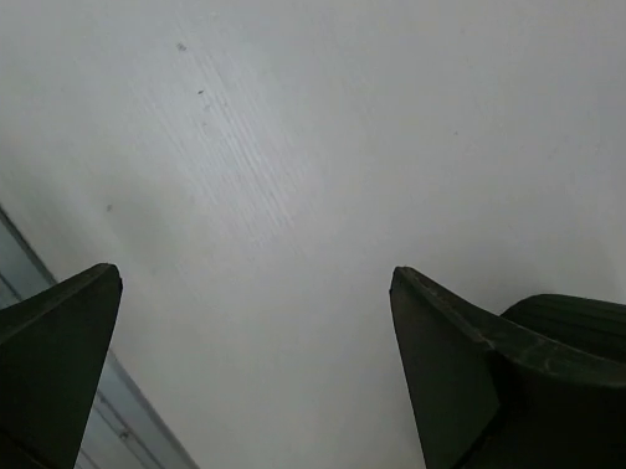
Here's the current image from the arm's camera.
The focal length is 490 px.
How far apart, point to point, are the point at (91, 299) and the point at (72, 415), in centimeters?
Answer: approximately 2.8 centimeters
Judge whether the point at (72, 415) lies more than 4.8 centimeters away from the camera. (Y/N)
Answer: Y
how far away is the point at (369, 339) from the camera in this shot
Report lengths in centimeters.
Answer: approximately 36.9 centimeters
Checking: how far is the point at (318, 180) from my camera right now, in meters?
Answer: approximately 0.333 meters
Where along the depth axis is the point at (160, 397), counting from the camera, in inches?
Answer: approximately 11.7 inches
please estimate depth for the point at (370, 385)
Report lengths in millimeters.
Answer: approximately 374 millimeters
